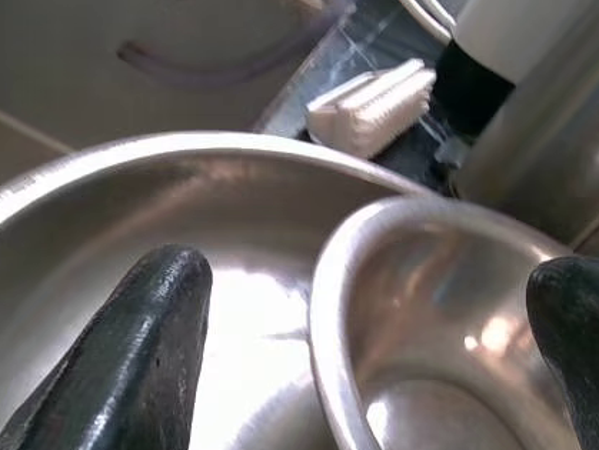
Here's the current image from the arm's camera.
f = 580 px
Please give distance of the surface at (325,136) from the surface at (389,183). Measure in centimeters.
Just about 7.0cm.
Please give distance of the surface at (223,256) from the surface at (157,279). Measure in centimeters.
Just about 8.0cm.
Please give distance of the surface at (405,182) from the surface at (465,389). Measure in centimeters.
Just about 6.4cm.
